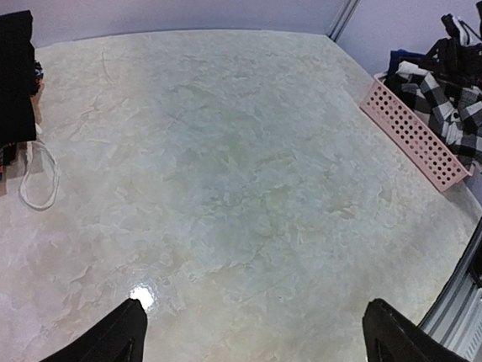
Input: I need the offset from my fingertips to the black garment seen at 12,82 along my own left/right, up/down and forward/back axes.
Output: Move 28.5 centimeters to the left, 7.8 centimeters up and 20.0 centimeters forward.
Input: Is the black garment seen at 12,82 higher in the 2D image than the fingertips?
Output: Yes.
